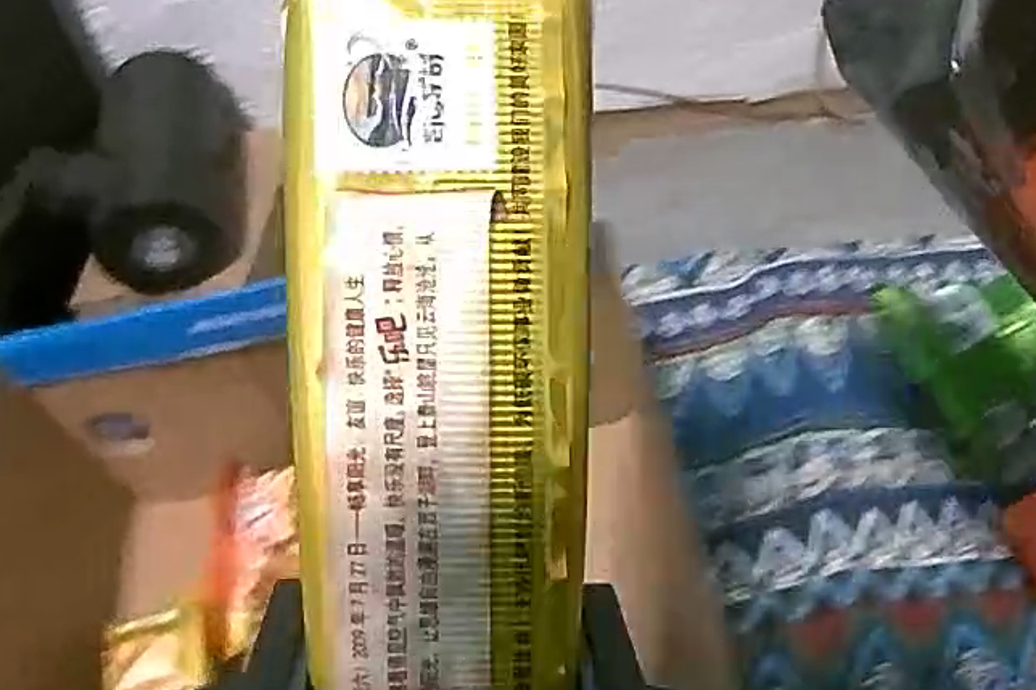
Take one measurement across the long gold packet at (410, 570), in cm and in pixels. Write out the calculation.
Real size ≈ 2.9 cm
Edge pixels: (301, 569), (579, 574)
Apparent size = √((579 − 301)² + (574 − 569)²) = 278 px
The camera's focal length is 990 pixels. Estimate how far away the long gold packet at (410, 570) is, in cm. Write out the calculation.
Depth = focal length × real size ÷ apparent size = 990 × 2.9 ÷ 278 = 10.3 cm
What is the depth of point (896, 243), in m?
0.383
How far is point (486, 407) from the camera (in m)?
0.098
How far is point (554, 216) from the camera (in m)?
0.098
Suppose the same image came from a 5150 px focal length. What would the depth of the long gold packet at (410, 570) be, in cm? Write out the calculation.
Depth = focal length × real size ÷ apparent size = 5150 × 2.9 ÷ 278 = 53.7 cm
